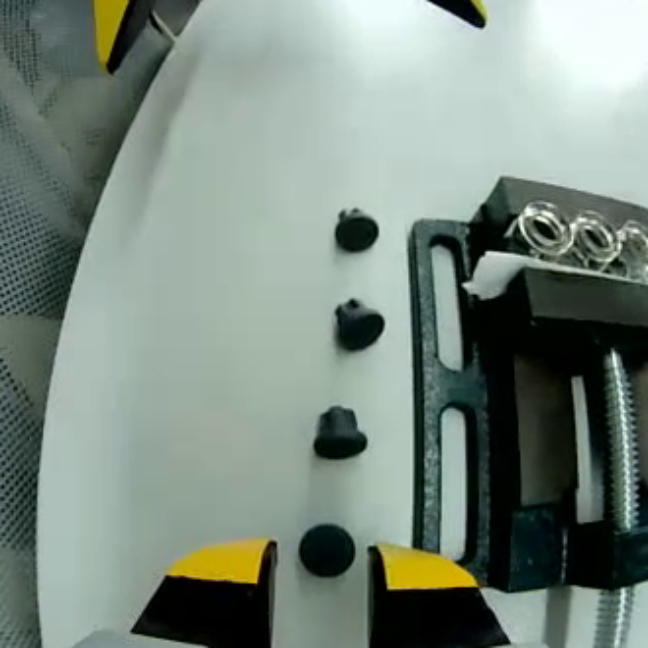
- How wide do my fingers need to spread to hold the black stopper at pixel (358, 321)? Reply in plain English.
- Something like 1.7 centimetres.
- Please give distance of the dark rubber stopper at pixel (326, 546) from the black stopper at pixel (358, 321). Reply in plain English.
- I get 8.0 centimetres.
